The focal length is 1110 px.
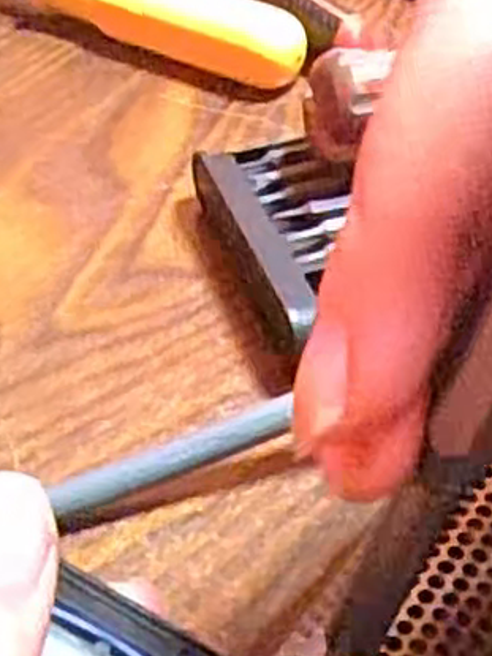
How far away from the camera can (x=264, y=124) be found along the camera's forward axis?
286 mm

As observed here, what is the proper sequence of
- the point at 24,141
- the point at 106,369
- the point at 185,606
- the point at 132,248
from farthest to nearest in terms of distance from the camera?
the point at 24,141 > the point at 132,248 > the point at 106,369 > the point at 185,606

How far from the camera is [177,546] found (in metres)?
0.196

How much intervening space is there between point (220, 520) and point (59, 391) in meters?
0.045

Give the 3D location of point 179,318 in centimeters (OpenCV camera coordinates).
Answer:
(-1.4, -0.2, 23.5)

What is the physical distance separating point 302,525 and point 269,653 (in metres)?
0.026

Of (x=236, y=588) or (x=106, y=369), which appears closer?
(x=236, y=588)

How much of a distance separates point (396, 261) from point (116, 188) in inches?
6.77

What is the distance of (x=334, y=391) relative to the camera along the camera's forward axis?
9.9 cm

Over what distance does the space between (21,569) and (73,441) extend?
0.094 m

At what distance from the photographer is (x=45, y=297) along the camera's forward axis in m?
0.240

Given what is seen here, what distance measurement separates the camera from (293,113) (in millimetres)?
289

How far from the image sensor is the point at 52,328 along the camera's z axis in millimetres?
233

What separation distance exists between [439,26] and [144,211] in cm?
16.3

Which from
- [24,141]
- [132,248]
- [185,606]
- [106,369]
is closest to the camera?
[185,606]

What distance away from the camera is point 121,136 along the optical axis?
278mm

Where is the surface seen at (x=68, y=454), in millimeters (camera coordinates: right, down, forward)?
(-33, 24, 209)

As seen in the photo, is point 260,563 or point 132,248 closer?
point 260,563

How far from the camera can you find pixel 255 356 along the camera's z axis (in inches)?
9.01

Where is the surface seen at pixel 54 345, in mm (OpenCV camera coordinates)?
(-39, 4, 230)

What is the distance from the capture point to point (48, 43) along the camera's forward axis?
310mm

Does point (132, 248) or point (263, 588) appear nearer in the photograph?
point (263, 588)

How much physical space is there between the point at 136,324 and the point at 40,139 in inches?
2.76
